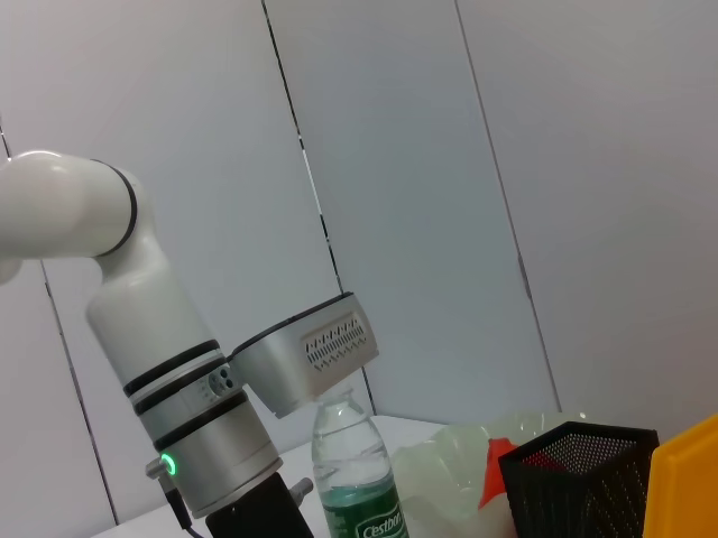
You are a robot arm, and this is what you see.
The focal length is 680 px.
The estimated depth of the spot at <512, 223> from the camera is 73.0 cm.
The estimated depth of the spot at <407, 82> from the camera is 81.7 cm.
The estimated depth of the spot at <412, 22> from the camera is 78.4 cm.
